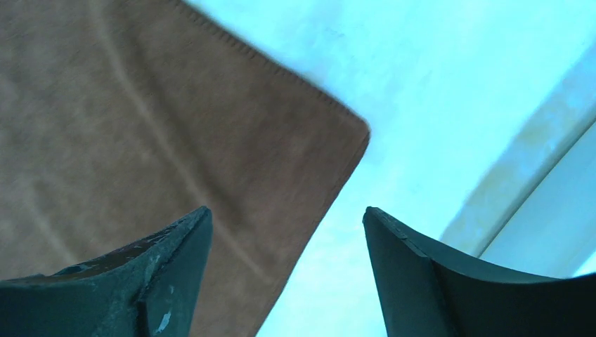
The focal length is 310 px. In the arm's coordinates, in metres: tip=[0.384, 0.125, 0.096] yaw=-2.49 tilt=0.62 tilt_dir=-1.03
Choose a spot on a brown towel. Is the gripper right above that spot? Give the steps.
Brown towel: at (160, 124)
Spot straight below the gripper: (283, 172)
Offset right in the image ≈ -0.084 m
Offset up in the image ≈ 0.035 m
Image right, in the arm's axes = (cos(yaw), sin(yaw)) = (cos(-2.49), sin(-2.49)) = (-0.795, -0.606)
Image up, in the arm's axes = (-sin(yaw), cos(yaw)) = (0.606, -0.795)
Move = offset right × image right + offset up × image up = -0.084 × (-0.795, -0.606) + 0.035 × (0.606, -0.795) = (0.088, 0.023) m
Goal = tip + move = (0.384, 0.125) + (0.088, 0.023) = (0.472, 0.148) m
Distance to move = √(0.088² + 0.023²) = 0.091 m
Lined up (within 0.02 m)? 0.091 ≥ 0.02, so no
